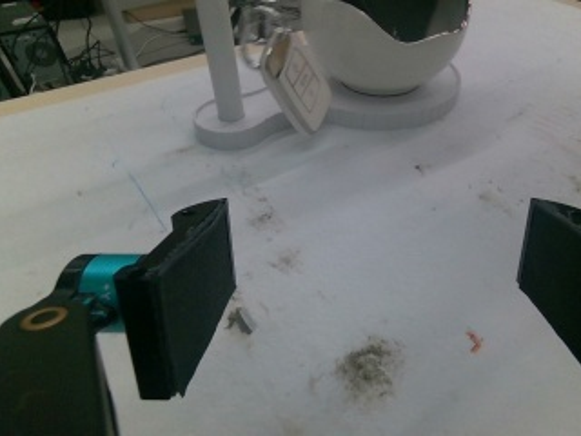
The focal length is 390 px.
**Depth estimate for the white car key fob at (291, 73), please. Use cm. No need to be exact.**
27 cm.

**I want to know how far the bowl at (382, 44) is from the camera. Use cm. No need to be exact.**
28 cm.

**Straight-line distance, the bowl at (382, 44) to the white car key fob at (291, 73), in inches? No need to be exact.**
3 in.

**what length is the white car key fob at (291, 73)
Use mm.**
68 mm.

